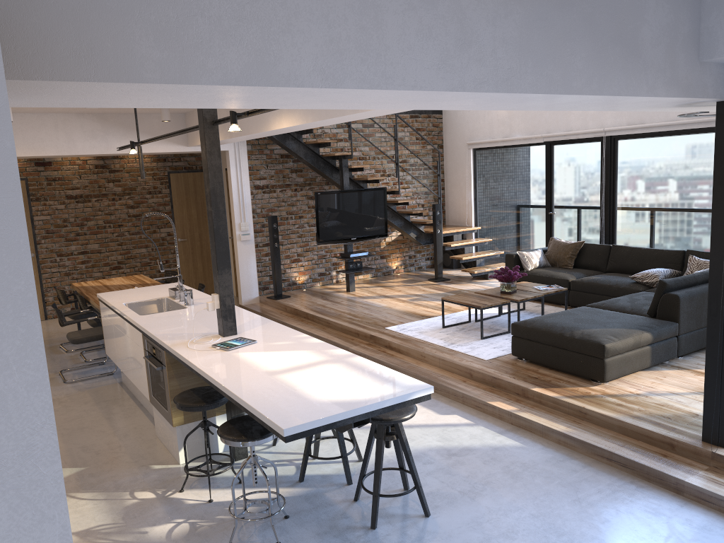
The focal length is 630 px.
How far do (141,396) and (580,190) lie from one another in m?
6.39

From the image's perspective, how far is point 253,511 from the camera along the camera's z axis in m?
3.76

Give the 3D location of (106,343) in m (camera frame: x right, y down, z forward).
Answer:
(-2.55, 0.62, 6.24)

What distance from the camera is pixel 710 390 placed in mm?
3821

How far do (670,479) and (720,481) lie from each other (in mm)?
260

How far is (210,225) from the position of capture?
4187mm

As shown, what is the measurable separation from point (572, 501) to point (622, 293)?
3.84m

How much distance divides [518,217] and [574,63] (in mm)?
7250

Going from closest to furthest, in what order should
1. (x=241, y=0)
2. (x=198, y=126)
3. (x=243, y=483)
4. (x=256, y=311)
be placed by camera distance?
(x=241, y=0), (x=243, y=483), (x=198, y=126), (x=256, y=311)

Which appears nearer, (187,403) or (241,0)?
(241,0)

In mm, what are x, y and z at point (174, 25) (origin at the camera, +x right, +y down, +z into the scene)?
(-542, -742, 1816)

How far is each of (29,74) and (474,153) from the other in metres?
9.35

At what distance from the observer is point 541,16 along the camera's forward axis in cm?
260

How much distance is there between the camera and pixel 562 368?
525 cm

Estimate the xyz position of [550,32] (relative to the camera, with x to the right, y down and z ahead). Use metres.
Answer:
(0.79, -1.05, 2.63)

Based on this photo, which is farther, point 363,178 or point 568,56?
point 363,178

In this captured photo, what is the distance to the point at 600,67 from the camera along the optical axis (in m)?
2.83

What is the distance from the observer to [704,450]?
381 centimetres

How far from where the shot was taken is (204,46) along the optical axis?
187cm

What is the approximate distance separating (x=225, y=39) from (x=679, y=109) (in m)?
3.23

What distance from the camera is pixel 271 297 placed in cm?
919

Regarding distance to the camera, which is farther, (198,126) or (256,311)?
(256,311)

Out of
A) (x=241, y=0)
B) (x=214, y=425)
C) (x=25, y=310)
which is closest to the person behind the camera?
(x=25, y=310)
